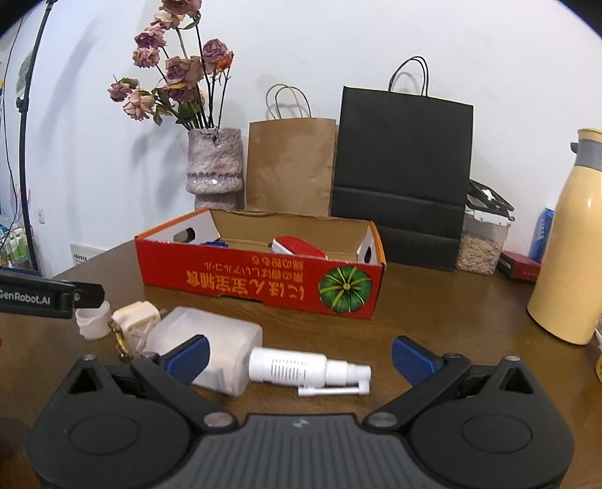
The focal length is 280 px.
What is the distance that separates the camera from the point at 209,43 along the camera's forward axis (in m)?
0.373

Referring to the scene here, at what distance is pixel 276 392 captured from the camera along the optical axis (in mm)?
209

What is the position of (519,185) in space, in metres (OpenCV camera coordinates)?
(0.503, -0.200, 0.480)

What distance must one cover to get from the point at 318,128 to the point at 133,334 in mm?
493

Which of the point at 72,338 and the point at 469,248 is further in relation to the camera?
the point at 469,248

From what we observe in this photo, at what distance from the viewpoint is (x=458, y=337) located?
0.287 metres

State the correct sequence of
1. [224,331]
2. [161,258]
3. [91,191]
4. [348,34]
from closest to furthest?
1. [224,331]
2. [161,258]
3. [348,34]
4. [91,191]

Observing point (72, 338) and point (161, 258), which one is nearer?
point (72, 338)

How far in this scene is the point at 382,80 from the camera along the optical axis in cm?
48.6

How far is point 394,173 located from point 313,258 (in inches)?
10.89

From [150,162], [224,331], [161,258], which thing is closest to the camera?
[224,331]

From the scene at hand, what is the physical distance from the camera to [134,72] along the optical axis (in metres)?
0.610

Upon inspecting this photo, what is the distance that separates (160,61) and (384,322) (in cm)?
89.3

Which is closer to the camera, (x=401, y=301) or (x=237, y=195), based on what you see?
(x=401, y=301)

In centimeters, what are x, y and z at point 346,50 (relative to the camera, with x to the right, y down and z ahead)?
(10.0, -49.7, 47.6)

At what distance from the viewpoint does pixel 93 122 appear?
717 millimetres

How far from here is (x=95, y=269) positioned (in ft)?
1.305

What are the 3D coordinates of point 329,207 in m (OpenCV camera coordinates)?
(0.054, -0.128, 0.550)

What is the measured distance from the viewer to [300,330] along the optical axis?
296 mm

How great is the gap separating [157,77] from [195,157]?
15.68 inches

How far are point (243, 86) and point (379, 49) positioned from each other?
33.7 cm

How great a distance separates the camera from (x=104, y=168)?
0.773 metres

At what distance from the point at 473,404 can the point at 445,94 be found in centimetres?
64.1
